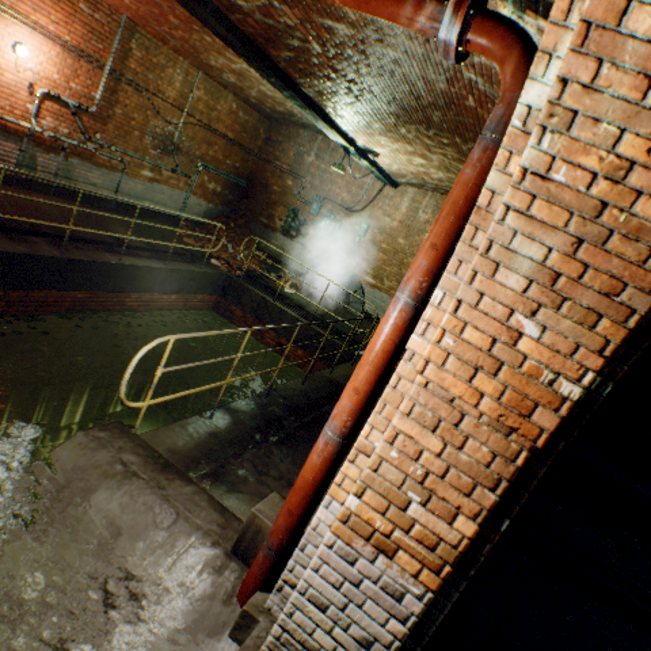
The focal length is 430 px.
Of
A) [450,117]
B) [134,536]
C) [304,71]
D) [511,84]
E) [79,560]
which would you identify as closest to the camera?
[511,84]

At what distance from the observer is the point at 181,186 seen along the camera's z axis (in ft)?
42.0

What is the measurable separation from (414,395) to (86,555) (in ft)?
9.07

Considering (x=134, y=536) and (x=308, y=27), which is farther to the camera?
(x=308, y=27)

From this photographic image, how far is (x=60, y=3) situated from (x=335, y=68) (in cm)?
596

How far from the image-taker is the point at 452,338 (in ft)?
6.84

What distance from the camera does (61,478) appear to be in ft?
12.1

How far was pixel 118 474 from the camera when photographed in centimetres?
378

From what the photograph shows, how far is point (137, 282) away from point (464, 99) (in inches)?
313

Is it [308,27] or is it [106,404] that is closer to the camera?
[308,27]

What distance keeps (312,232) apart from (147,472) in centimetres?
1106

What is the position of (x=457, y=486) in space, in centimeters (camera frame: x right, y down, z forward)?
(69, 83, 216)

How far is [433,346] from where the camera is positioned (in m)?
2.13

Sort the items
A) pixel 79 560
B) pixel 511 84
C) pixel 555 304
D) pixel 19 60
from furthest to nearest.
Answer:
pixel 19 60 → pixel 79 560 → pixel 511 84 → pixel 555 304

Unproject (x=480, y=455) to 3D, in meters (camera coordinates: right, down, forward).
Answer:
(0.78, 0.65, 2.11)

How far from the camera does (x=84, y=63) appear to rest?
9.22 m

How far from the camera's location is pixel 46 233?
8798 mm

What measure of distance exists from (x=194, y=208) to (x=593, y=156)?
13.5 meters

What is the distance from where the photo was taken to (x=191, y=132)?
479 inches

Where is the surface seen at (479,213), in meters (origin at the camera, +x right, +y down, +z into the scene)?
(0.77, -0.55, 2.10)

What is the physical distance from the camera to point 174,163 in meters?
12.2

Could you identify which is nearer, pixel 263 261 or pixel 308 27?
pixel 308 27

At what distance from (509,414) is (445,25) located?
210cm
